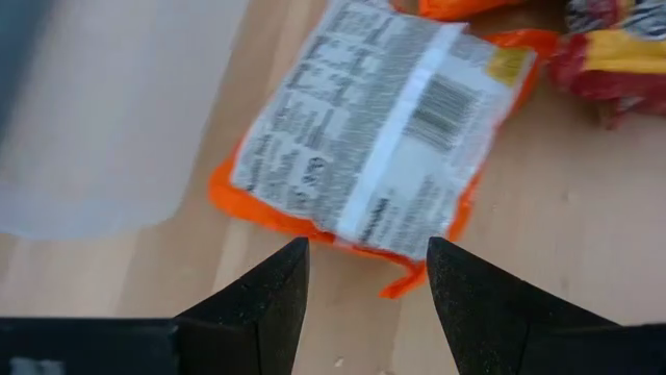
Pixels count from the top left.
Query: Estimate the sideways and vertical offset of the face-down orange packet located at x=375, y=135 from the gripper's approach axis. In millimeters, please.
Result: right 5 millimeters; up 30 millimeters
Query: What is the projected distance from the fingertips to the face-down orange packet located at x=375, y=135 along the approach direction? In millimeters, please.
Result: approx. 35 millimeters
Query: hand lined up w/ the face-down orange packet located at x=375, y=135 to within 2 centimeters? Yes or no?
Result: no
